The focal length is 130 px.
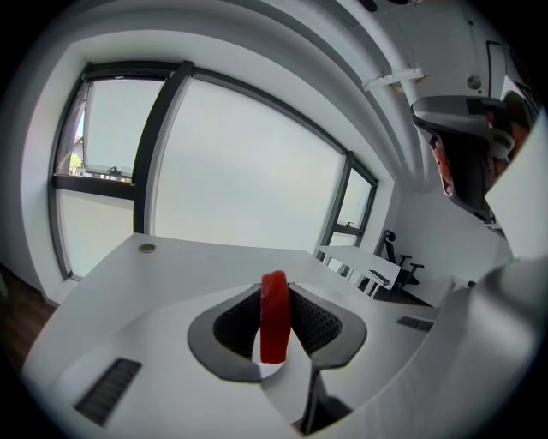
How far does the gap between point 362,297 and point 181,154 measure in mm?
1193

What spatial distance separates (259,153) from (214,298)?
90.4 centimetres

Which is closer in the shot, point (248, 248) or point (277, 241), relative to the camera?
point (248, 248)

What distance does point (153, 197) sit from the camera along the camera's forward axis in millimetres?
614

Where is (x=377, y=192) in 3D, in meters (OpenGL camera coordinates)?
(1.571, 0.428, -1.635)

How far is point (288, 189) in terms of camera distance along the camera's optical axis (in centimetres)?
107.2

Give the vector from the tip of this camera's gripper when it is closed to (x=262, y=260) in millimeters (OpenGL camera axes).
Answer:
(-59, -125, -454)

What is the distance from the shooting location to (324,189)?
1279 millimetres

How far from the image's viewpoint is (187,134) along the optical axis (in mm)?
622

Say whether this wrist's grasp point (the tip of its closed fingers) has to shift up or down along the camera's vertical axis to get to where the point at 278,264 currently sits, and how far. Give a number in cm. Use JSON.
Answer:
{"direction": "down", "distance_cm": 14.5}

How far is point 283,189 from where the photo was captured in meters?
1.047

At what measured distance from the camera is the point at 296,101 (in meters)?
0.728

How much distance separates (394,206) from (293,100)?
211.6 cm

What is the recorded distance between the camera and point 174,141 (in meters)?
0.597

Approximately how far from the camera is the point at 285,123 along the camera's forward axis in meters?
0.887

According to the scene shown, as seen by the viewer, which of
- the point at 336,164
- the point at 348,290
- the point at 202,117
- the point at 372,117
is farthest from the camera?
the point at 336,164

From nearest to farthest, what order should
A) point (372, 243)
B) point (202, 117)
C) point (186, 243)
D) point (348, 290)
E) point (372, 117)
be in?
1. point (348, 290)
2. point (186, 243)
3. point (202, 117)
4. point (372, 117)
5. point (372, 243)

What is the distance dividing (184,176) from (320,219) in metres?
1.294

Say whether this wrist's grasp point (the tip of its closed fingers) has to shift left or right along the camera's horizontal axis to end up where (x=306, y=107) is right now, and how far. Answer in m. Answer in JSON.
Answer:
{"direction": "right", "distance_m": 0.239}

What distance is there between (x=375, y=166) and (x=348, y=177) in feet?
1.529

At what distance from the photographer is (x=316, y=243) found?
145.8 centimetres

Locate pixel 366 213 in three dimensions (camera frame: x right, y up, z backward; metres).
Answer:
(1.428, 0.116, -1.732)

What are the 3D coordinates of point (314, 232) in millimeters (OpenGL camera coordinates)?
(451, -134, -1382)

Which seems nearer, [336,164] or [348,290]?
[348,290]

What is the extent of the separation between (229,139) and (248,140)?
0.449 ft

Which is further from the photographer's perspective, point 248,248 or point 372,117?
point 372,117

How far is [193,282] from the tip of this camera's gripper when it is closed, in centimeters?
34.2
